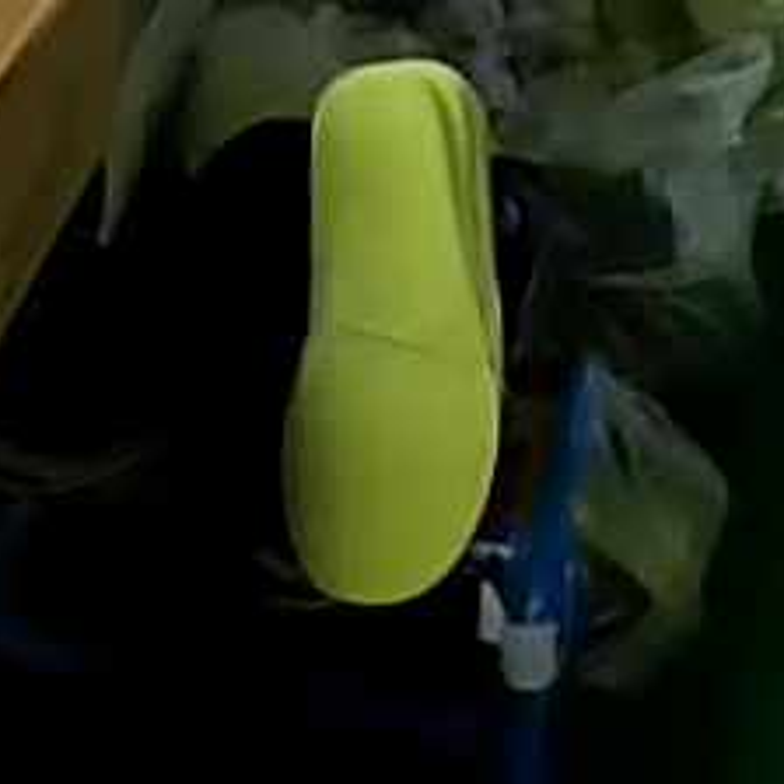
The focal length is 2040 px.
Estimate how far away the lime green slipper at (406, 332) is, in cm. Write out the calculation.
Edge pixels: (396, 59), (396, 605)
True span across the line of sight ~ 27.2 cm
Span in pixels = 605 - 59 = 546 px
Depth = focal length * true span / span in pixels = 2040 * 27.2 / 546 = 101.6 cm
